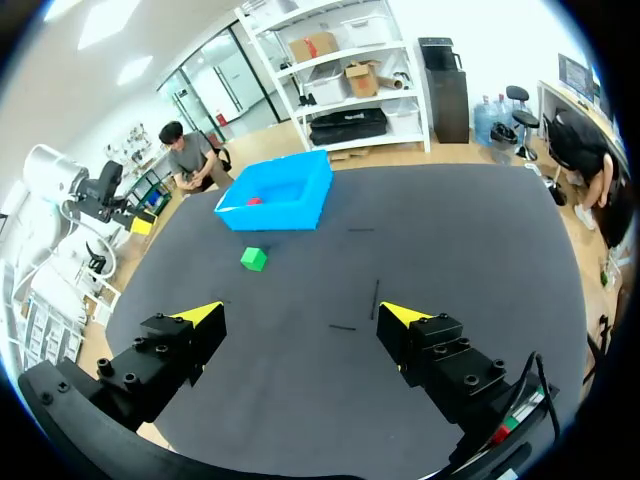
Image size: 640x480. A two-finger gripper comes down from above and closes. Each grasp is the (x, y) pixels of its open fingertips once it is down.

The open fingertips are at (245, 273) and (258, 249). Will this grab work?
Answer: Yes

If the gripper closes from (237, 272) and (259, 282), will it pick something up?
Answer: No

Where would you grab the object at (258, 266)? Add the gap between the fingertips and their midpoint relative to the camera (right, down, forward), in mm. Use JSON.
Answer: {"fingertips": [[255, 274], [264, 250]], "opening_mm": 52, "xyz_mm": [-88, 53, 375]}

